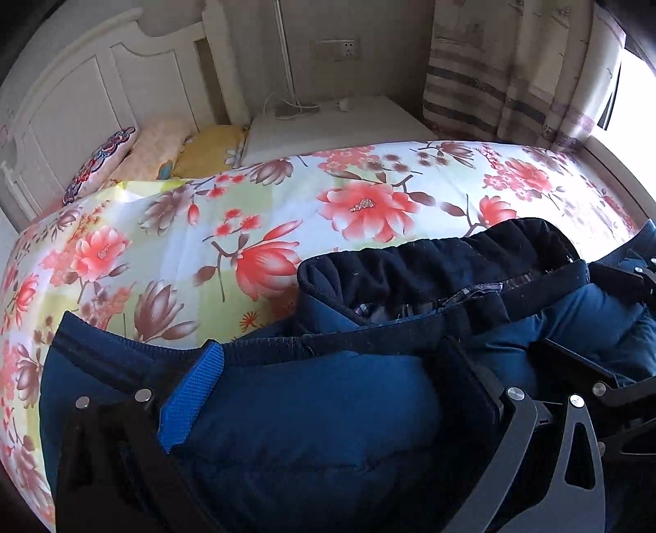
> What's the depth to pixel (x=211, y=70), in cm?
58.8
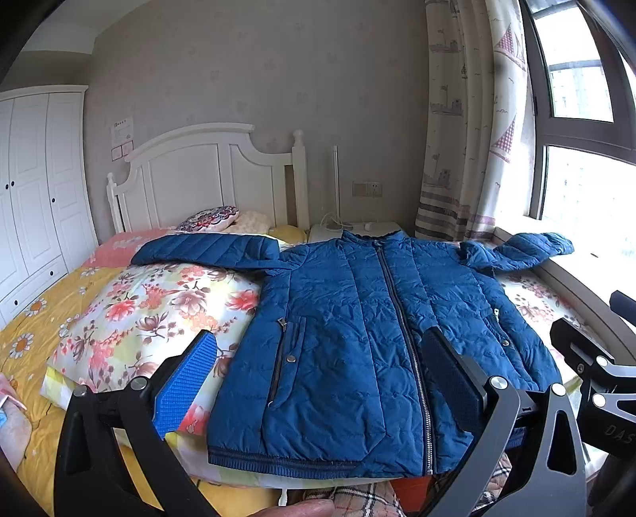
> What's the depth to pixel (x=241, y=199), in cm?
139.7
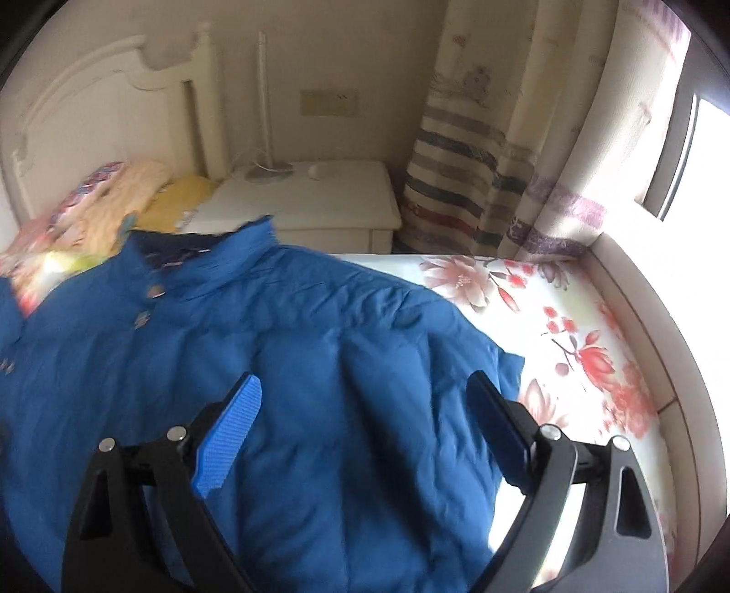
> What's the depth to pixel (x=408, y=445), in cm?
11.1
